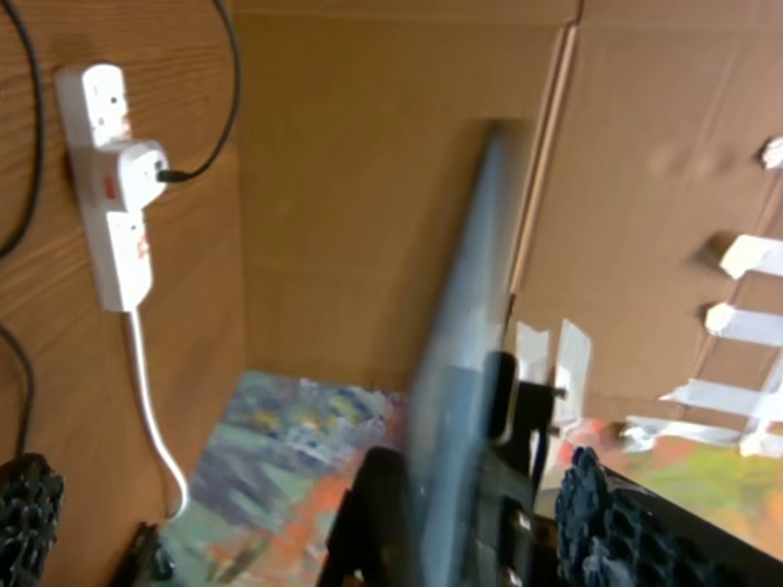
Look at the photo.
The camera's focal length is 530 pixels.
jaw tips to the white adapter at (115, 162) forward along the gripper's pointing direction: 32 cm.
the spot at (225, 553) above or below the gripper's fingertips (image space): Below.
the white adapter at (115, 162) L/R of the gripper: Left.
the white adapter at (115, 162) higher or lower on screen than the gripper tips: Higher.
